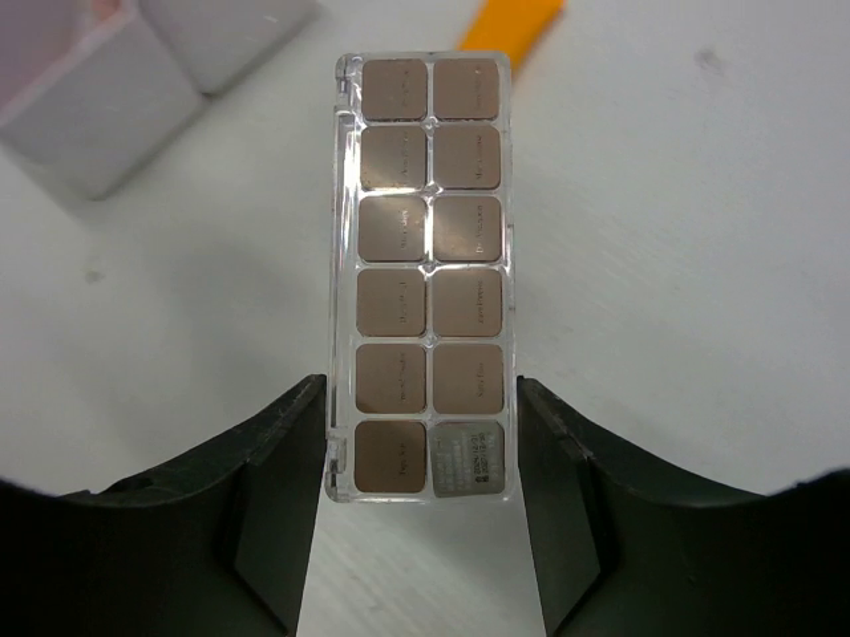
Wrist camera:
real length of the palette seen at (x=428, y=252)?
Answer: 0.129 meters
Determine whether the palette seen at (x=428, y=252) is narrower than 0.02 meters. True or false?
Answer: False
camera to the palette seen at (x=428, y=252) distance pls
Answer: 0.145 meters
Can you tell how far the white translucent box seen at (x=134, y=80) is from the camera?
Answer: 0.262 meters
